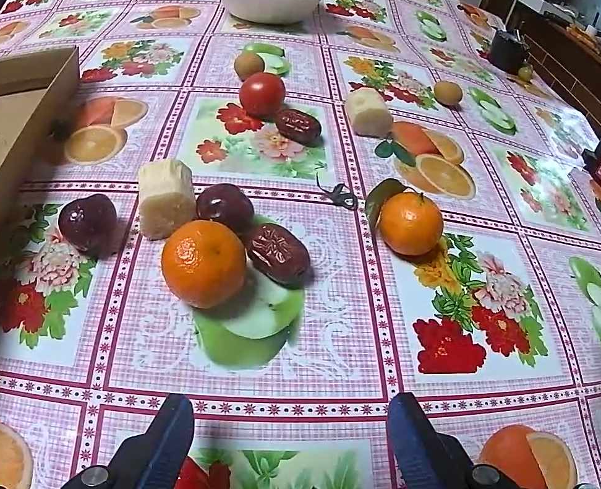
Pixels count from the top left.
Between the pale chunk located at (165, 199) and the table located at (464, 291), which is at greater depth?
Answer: The table
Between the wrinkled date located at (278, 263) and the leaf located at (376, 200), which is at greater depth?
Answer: The leaf
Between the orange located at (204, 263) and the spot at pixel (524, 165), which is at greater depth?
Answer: The spot at pixel (524, 165)
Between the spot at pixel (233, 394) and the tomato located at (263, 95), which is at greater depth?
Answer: The tomato located at (263, 95)
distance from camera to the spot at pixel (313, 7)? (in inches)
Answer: Around 15.2 inches
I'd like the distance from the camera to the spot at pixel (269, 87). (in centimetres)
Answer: Around 25.5 centimetres
